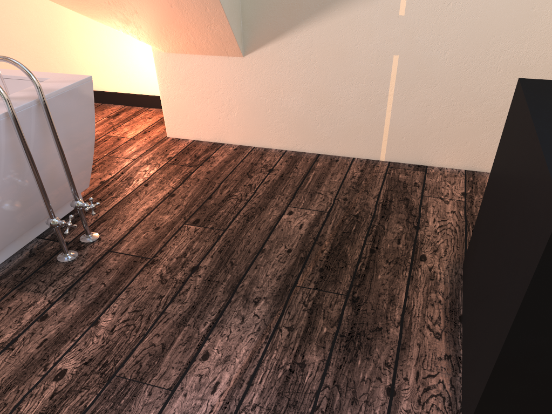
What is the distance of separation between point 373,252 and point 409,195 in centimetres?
57

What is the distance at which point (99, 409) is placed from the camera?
1419mm

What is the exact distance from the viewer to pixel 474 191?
2.51 meters

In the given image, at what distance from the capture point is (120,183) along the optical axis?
267cm

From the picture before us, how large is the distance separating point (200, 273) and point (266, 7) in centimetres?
151

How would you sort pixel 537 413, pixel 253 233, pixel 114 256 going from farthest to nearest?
pixel 253 233
pixel 114 256
pixel 537 413

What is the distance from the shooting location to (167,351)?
1.61m

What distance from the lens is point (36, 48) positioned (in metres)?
3.85

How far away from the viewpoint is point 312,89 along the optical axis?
9.06ft

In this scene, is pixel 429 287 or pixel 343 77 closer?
pixel 429 287

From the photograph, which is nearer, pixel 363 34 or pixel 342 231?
pixel 342 231

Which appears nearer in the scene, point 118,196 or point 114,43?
point 118,196

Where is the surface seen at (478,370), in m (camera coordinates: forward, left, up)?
(1.26, -0.54, -0.43)

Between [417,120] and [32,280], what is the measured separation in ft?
6.79

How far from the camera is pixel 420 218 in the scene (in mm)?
2289

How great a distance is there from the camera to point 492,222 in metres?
1.48

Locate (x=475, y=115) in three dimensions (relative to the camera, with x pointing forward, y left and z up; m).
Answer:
(2.55, -1.06, 0.49)

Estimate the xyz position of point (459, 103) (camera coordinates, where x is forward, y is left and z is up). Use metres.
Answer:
(2.55, -0.97, 0.55)

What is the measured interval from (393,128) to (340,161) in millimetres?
357

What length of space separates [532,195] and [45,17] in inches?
148

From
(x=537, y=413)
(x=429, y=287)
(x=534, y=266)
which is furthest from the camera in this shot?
(x=429, y=287)

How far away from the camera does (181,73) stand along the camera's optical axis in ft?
9.73

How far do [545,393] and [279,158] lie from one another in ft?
6.74
